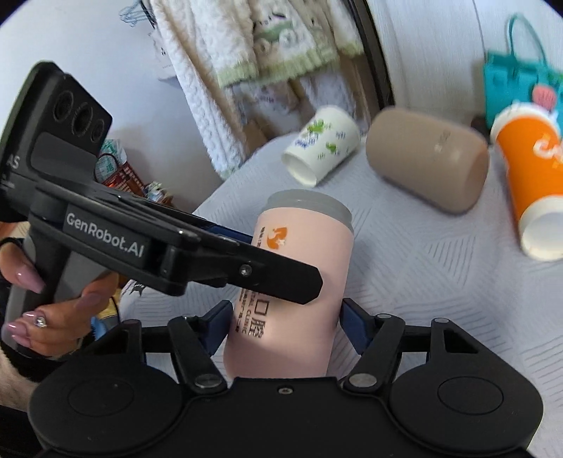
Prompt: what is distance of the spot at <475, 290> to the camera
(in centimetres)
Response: I'd say 15.3 centimetres.

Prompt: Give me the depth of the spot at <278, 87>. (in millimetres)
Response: Maybe 1060 millimetres.

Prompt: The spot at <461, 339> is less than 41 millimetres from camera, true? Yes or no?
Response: No.

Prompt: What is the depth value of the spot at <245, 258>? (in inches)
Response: Around 3.7 inches.

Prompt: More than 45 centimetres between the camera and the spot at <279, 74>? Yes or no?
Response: Yes.

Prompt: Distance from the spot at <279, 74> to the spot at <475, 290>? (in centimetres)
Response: They're about 67.3 centimetres apart.

